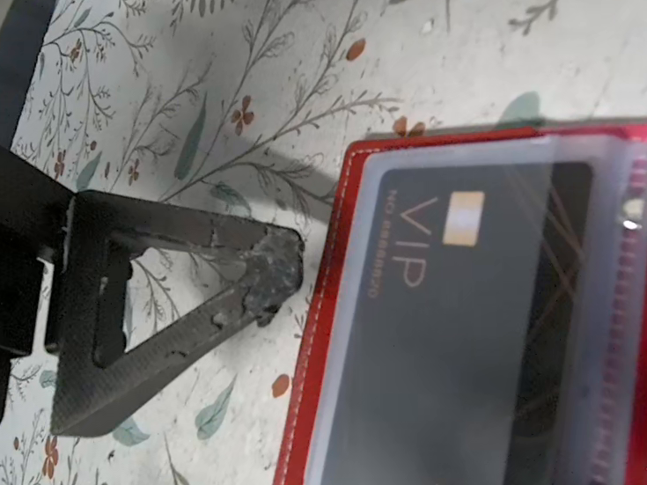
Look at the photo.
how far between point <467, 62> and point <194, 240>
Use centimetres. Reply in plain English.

Point <467, 62> and point <194, 240> sit about 8.2 cm from each other.

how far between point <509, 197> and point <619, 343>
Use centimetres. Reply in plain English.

Point <509, 197> and point <619, 343> sit about 3.3 cm from each other.

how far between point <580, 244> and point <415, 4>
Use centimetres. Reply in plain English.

Point <580, 244> and point <415, 4> sit about 9.1 cm from each other.

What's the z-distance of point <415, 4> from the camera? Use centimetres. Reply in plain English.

The estimated depth of point <415, 4> from the camera is 16.5 cm.

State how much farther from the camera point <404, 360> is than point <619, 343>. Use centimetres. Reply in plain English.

The range offset of point <404, 360> beyond point <619, 343> is 3.2 cm.

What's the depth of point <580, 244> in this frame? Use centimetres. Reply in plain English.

Along the camera's viewing axis, point <580, 244> is 10.2 cm out.

